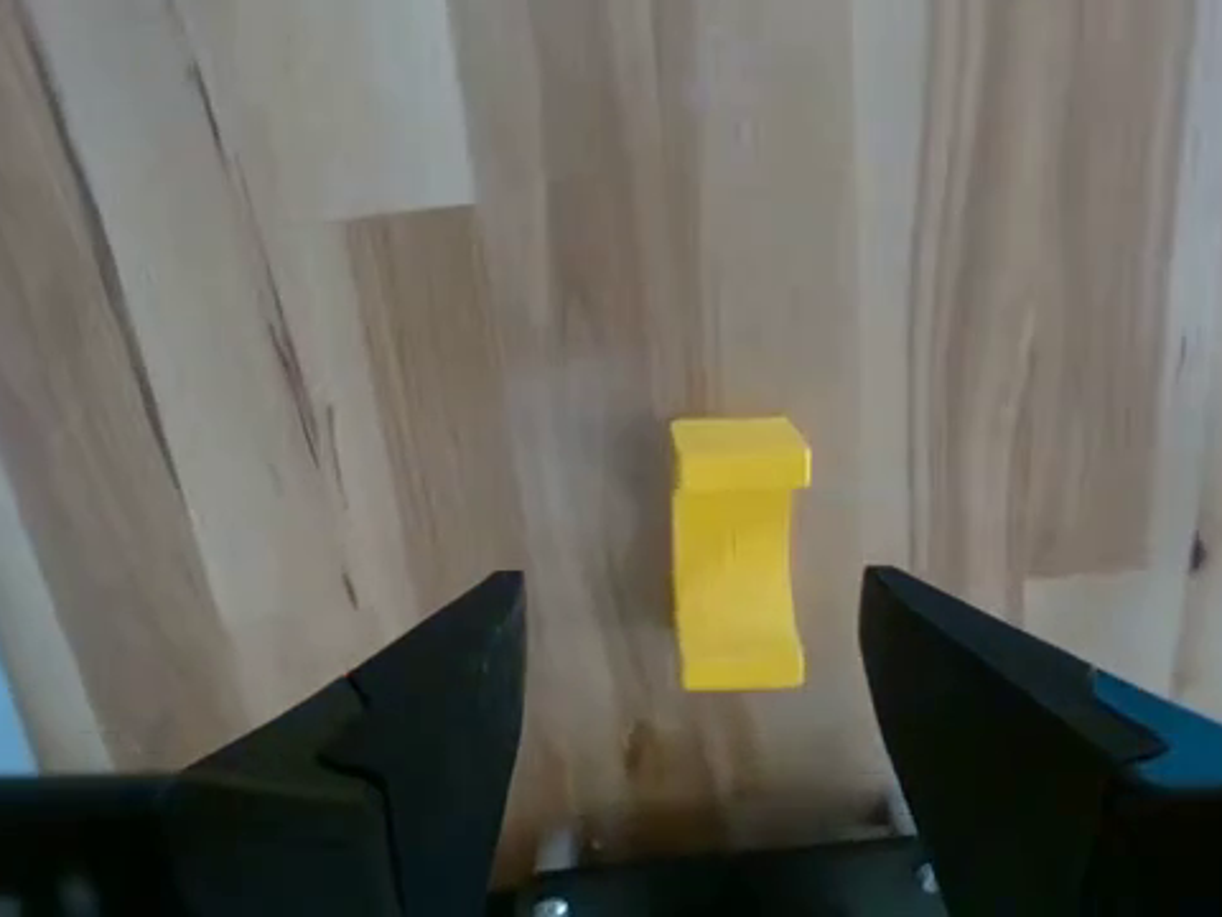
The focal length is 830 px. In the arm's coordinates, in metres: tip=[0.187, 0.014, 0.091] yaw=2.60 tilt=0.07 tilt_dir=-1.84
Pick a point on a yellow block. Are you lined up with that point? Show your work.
Yellow block: at (742, 457)
Where the gripper would land: (675, 418)
Gap right in the image ~ 0.015 m
Gap up in the image ~ -0.005 m
Image right, in the arm's axes = (cos(yaw), sin(yaw)) = (cos(2.60), sin(2.60)) = (-0.857, 0.516)
Image up, in the arm's axes = (-sin(yaw), cos(yaw)) = (-0.516, -0.857)
Move = gap right * image right + gap up * image up = 0.015 * (-0.857, 0.516) + (-0.005) * (-0.516, -0.857) = (-0.010, 0.012) m
Goal = tip + move = (0.187, 0.014) + (-0.010, 0.012) = (0.177, 0.026) m
Distance to move = sqrt((-0.010)**2 + 0.012**2) = 0.016 m
Lined up (within 0.02 m)? 0.016 < 0.02, so yes
